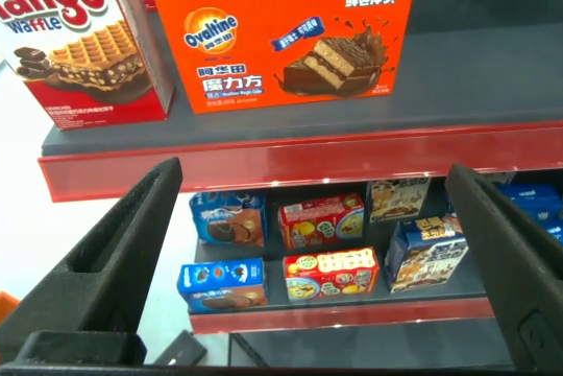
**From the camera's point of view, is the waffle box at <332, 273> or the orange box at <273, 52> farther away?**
That would be the waffle box.

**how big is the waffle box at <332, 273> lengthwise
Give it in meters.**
close to 0.142 m

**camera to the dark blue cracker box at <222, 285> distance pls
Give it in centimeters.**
The depth is 50.1 cm.

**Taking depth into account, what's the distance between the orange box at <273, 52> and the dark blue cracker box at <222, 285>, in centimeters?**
My estimate is 35.9 cm.

